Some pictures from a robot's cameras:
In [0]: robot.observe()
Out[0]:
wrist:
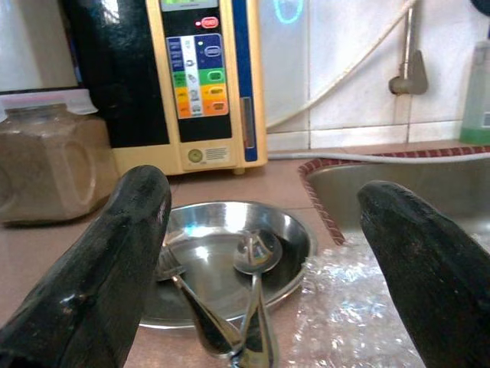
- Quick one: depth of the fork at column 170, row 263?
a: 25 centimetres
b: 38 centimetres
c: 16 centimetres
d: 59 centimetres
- a
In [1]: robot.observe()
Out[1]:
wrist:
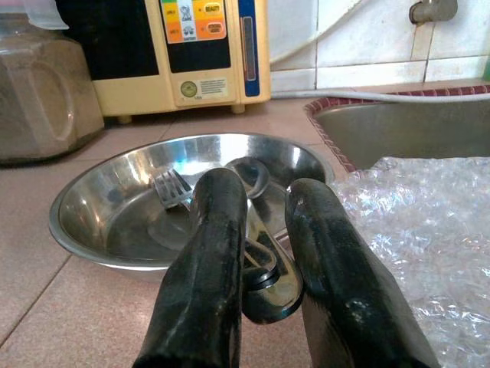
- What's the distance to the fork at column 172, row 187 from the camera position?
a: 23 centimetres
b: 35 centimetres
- a
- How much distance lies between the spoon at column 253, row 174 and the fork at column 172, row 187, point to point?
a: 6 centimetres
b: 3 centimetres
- a
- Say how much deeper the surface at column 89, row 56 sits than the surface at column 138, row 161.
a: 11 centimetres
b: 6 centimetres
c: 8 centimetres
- a
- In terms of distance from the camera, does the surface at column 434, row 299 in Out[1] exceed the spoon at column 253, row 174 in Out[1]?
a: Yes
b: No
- b
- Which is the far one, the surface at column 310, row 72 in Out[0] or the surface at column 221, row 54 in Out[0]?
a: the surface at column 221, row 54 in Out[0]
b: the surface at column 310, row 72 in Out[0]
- b
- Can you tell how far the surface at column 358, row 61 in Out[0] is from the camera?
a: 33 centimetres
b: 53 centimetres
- b
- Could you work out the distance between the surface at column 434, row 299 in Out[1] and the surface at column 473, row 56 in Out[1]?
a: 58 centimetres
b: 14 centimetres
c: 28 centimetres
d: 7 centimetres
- a
